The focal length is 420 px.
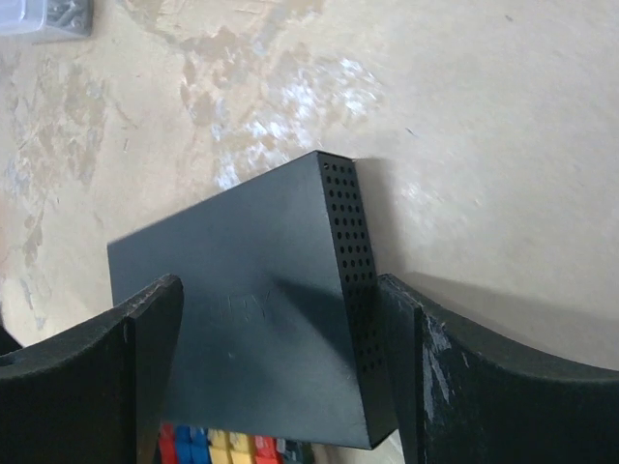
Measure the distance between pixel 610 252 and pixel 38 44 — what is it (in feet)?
1.421

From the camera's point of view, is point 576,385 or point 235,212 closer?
point 576,385

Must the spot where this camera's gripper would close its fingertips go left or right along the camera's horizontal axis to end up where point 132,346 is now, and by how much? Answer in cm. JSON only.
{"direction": "left", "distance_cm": 3.0}

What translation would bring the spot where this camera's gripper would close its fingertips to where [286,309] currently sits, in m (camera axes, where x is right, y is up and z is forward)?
(0.003, 0.000, 0.006)

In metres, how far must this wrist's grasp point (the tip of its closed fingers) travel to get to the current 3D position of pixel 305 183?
0.046

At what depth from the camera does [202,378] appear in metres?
0.183

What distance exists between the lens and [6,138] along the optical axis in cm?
41.6

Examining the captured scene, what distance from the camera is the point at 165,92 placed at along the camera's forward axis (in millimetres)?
239

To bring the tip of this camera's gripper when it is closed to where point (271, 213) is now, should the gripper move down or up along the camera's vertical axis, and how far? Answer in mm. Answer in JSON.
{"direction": "up", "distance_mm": 35}

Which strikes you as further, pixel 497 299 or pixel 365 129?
pixel 365 129

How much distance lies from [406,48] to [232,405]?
15.2 cm

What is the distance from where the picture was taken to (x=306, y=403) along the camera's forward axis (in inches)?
5.78

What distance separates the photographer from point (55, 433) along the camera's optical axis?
6.3 centimetres

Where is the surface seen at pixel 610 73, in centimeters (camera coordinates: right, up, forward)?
(7.9, 4.2, 11.6)

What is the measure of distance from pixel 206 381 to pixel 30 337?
1.054ft

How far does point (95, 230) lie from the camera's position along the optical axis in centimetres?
30.0

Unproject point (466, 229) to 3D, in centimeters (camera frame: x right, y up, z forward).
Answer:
(5.1, 0.1, 13.9)

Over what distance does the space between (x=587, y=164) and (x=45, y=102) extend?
1.282ft

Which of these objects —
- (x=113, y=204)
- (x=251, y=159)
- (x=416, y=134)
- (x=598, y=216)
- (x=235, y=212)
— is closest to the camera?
(x=598, y=216)

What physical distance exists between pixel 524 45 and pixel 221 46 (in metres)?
0.139

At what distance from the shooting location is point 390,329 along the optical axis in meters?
0.129

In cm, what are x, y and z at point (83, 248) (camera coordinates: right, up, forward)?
(-17.5, -1.3, 31.2)

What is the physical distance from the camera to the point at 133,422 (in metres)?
0.097

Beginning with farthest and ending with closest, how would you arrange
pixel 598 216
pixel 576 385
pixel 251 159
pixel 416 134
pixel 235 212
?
pixel 251 159 → pixel 235 212 → pixel 416 134 → pixel 598 216 → pixel 576 385

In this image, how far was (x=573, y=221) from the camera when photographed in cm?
12.2

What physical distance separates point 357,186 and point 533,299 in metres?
0.069

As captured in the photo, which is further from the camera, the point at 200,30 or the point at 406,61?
the point at 200,30
